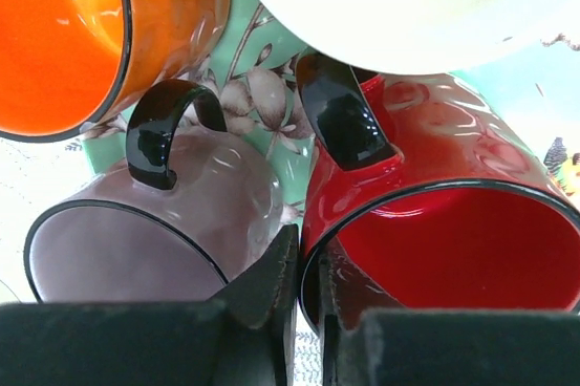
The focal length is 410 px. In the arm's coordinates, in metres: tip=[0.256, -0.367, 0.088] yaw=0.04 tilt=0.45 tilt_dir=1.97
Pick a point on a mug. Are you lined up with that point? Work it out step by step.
Mug: at (433, 213)
Where the gripper would land: (307, 236)
Error right in the picture ~ 0.050 m
Error up in the picture ~ -0.008 m (measured in the arm's xy plane; from this camera angle, the point appears above the landing spot)
Picture right, in the arm's axes = (cos(yaw), sin(yaw)) = (cos(0.04), sin(0.04)) = (0.999, 0.040)
Picture up, in the arm's axes = (-sin(yaw), cos(yaw)) = (-0.040, 0.999)
Move = error right * picture right + error up * picture up = 0.050 * (0.999, 0.040) + (-0.008) * (-0.040, 0.999) = (0.050, -0.006) m
New position = tip + move = (0.256, -0.367) + (0.050, -0.006) = (0.306, -0.373) m
Length of the move = sqrt(0.050**2 + (-0.006)**2) = 0.050 m
Lined up (within 0.02 m)? 0.050 >= 0.02, so no
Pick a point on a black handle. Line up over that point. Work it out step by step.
Black handle: at (166, 101)
Where the gripper would land: (307, 236)
Error right in the picture ~ -0.047 m
Error up in the picture ~ 0.048 m
Picture right, in the arm's axes = (cos(yaw), sin(yaw)) = (cos(0.04), sin(0.04)) = (0.999, 0.040)
Picture up, in the arm's axes = (-sin(yaw), cos(yaw)) = (-0.040, 0.999)
Move = error right * picture right + error up * picture up = -0.047 * (0.999, 0.040) + 0.048 * (-0.040, 0.999) = (-0.049, 0.046) m
New position = tip + move = (0.256, -0.367) + (-0.049, 0.046) = (0.207, -0.321) m
Length of the move = sqrt((-0.049)**2 + 0.046**2) = 0.067 m
Lined up to begin with (within 0.02 m)? 0.067 >= 0.02, so no
